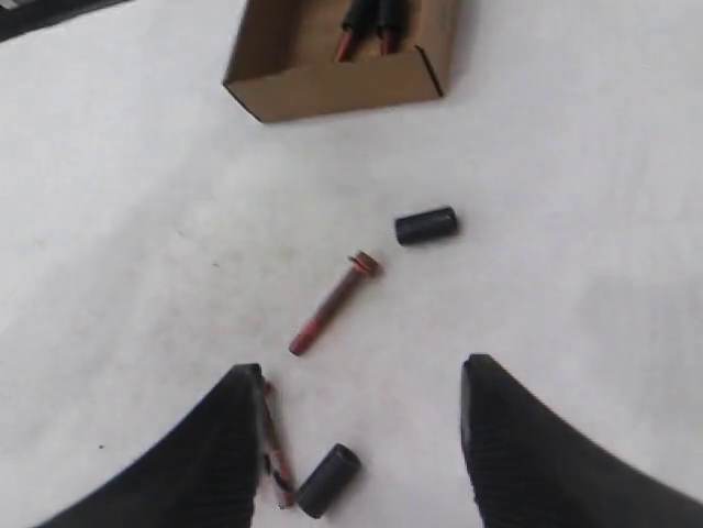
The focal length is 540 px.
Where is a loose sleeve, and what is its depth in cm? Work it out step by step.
Location: (427, 226)
Edge pixels: (396, 234), (457, 220)
Size in the image = sqrt((457 - 396)^2 + (234 - 220)^2) = 63 px
Physical size: about 3.9 cm
Distance = focal length * physical size / size in the image = 540 * 3.9 / 63 = 33.4 cm
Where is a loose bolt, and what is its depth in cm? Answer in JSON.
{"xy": [331, 303], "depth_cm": 34.4}
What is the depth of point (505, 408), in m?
0.093
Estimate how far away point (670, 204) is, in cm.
29.2
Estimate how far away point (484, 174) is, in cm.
34.9
